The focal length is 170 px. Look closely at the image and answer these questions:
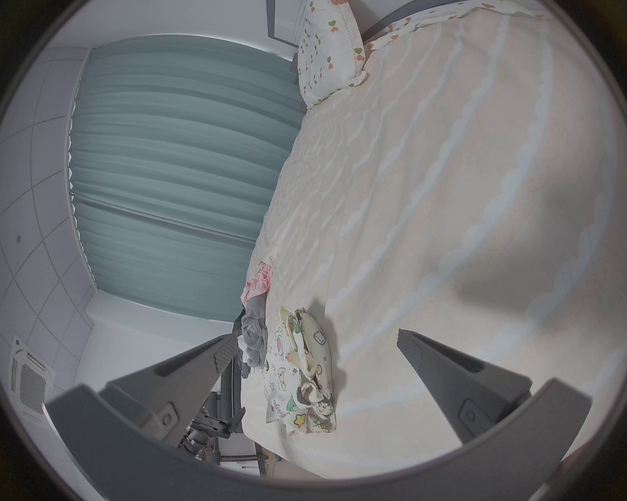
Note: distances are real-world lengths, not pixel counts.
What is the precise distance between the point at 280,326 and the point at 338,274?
0.153 meters

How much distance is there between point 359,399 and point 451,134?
319 millimetres

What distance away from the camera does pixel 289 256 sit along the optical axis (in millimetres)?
517

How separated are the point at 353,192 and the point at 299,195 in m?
0.329

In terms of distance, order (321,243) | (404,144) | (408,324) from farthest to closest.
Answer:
(321,243)
(404,144)
(408,324)

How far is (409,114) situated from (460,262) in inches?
8.46

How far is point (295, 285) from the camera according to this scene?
41.5cm

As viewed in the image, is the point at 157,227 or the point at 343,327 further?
the point at 157,227

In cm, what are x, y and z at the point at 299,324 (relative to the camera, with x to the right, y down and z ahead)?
(-2.2, 11.7, 25.3)

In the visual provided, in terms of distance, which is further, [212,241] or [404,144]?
[212,241]

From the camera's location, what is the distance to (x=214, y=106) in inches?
37.98

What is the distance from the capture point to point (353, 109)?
34.7 cm

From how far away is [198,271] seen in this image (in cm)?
179.5

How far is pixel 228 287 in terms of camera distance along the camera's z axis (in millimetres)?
2028

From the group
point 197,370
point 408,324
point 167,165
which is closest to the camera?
point 197,370

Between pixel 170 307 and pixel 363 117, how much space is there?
303.8 cm

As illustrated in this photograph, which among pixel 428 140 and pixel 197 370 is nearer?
pixel 197 370

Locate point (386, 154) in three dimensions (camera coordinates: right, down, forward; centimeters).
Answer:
(10.7, -14.1, 21.9)

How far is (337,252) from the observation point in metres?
0.285

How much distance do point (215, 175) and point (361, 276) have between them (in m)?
1.575

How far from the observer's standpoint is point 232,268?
188.1 centimetres

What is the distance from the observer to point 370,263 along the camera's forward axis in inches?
8.42

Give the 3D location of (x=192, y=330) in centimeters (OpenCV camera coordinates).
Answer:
(-181.4, 119.3, 206.2)
